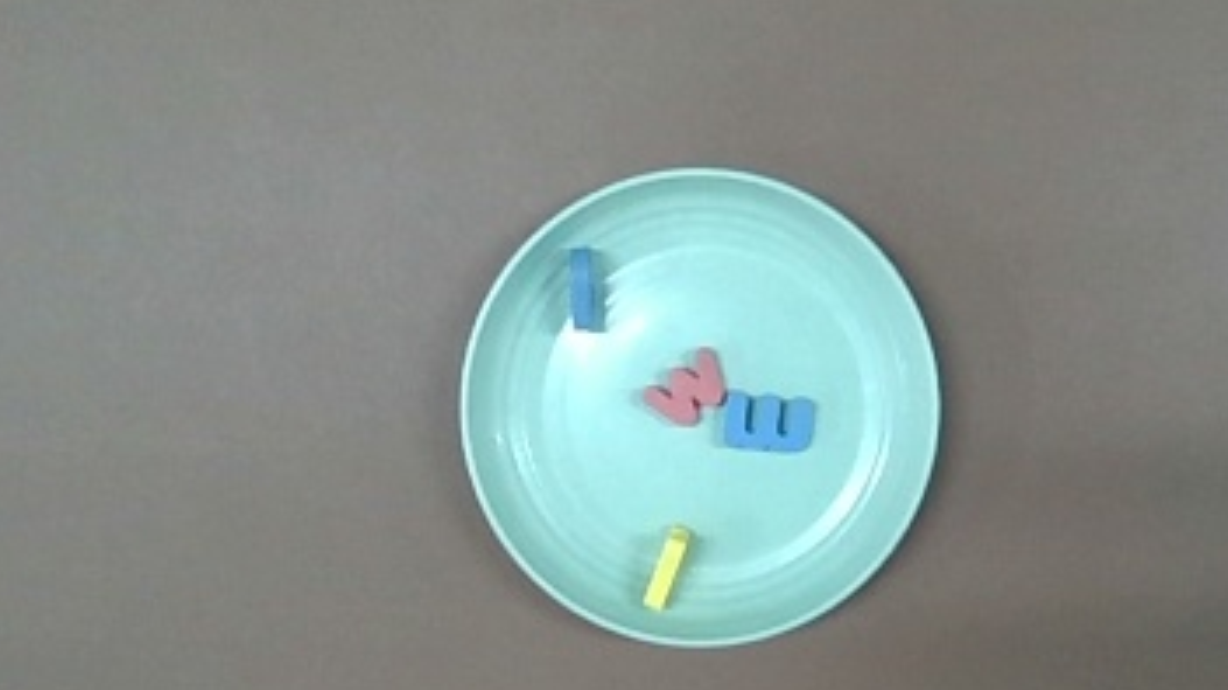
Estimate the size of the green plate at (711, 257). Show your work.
Real span: about 20.0 cm
Edge pixels: (701, 169), (701, 646)
Span in the image = 646 - 169 = 477 px
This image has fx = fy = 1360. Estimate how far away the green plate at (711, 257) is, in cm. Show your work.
Distance from the camera = focal length * real span / span in the image = 1360 * 20.0 / 477 = 57.0 cm
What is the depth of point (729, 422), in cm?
58.2
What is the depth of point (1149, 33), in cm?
58.1
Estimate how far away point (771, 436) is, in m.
0.581
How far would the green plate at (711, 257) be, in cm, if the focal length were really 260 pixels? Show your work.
Distance from the camera = focal length * real span / span in the image = 260 * 20.0 / 477 = 10.9 cm
